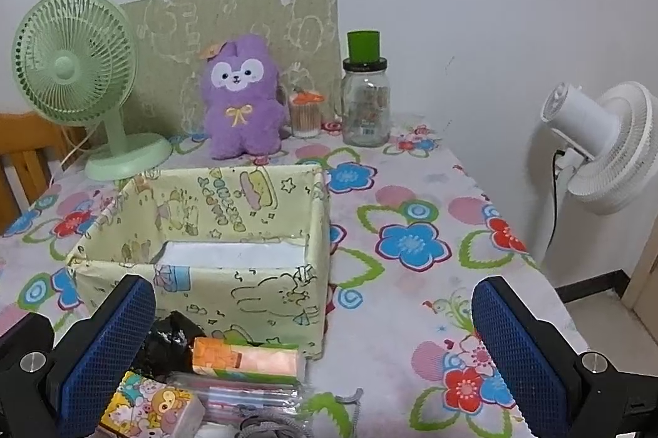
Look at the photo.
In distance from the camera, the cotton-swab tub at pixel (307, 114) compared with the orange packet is farther.
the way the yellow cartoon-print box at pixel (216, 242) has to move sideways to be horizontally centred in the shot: right.
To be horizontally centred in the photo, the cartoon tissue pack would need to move right.
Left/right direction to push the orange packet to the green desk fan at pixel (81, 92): left.
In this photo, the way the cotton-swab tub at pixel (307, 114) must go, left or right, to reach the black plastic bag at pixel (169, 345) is left.
